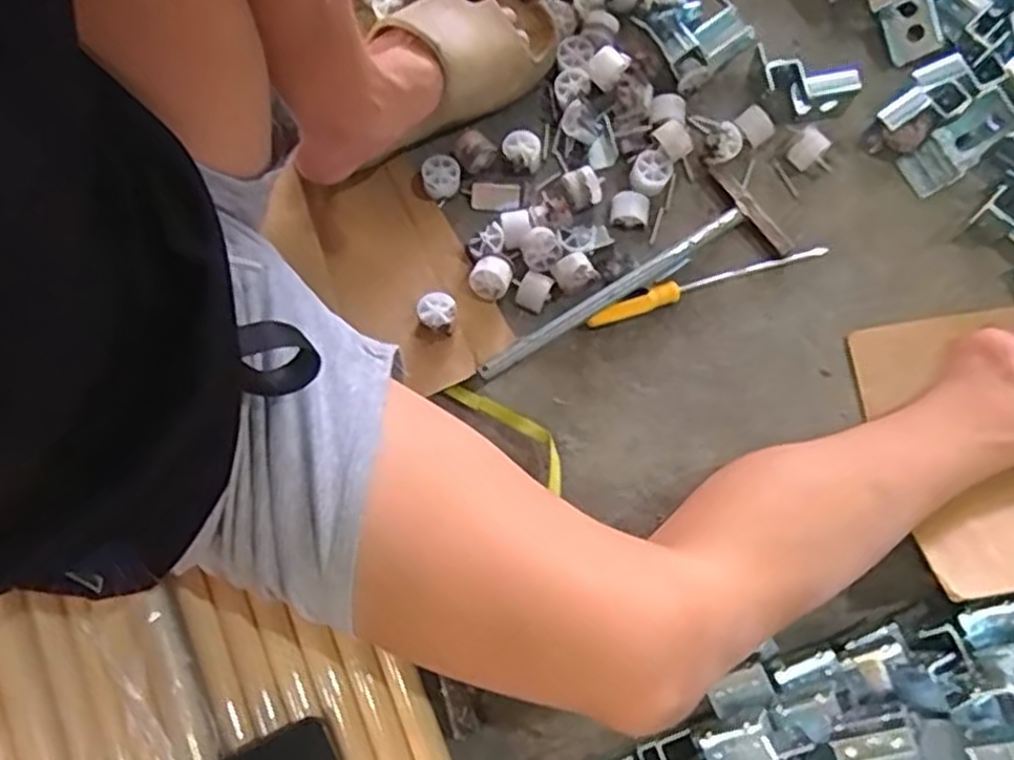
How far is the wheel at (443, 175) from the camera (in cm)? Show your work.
Opposite edges: (440, 153), (440, 202)
True span across the line of sight ≈ 4.5 cm
Span in the image = 202 − 153 = 49 px
Focal length ≈ 790 px
Distance from the camera = focal length × true span ÷ span in the image = 790 × 4.5 ÷ 49 = 72.6 cm
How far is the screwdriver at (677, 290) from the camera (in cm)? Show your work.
Opposite edges: (586, 321), (820, 246)
True span across the line of sight ≈ 22.1 cm
Span in the image = √((820 − 586)² + (321 − 246)²) = 246 px
Distance from the camera = focal length × true span ÷ span in the image = 790 × 22.1 ÷ 246 = 71.0 cm
